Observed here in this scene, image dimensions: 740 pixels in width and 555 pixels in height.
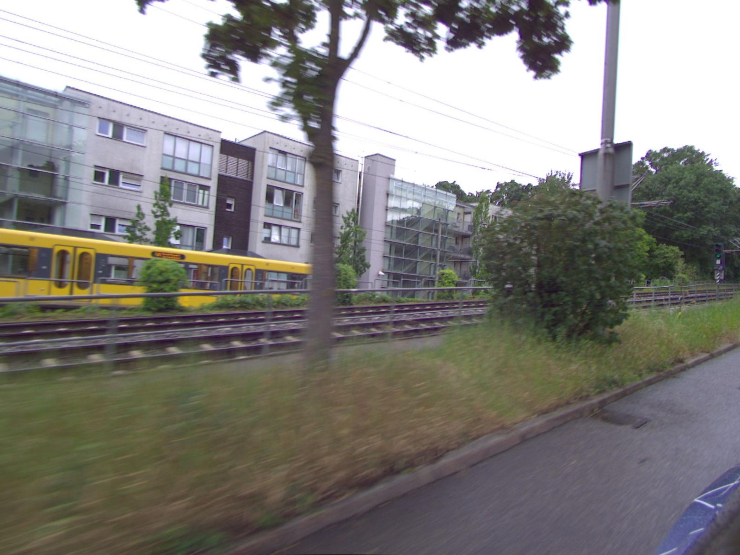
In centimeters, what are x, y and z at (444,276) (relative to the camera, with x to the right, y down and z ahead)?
(363, -7, 2284)

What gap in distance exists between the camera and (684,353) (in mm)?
8264

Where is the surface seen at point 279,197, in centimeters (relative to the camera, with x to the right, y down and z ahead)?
(-798, -674, 3976)

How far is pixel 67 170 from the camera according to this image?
79.4ft

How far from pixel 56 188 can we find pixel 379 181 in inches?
965

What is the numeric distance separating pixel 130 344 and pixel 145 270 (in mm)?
5698

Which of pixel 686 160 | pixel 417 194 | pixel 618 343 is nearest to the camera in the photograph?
pixel 618 343

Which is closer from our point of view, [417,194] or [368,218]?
[368,218]

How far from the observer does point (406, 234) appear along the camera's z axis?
4383 cm

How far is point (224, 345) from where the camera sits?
347 inches

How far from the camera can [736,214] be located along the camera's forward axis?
6320cm

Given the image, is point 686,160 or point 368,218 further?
point 686,160

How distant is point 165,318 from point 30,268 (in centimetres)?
834

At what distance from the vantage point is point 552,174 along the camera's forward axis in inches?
3028

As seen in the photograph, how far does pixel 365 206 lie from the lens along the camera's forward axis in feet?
134

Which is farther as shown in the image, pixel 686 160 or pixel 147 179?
pixel 686 160

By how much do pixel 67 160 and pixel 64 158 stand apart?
0.23 m

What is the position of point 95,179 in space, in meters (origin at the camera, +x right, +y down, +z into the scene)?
(-16.68, -5.74, 26.85)

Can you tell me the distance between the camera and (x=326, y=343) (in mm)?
9081

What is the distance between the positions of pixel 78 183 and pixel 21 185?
3665 mm

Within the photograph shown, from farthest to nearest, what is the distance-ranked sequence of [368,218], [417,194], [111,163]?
[417,194], [368,218], [111,163]

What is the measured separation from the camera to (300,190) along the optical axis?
1400 inches

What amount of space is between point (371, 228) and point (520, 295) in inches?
1313
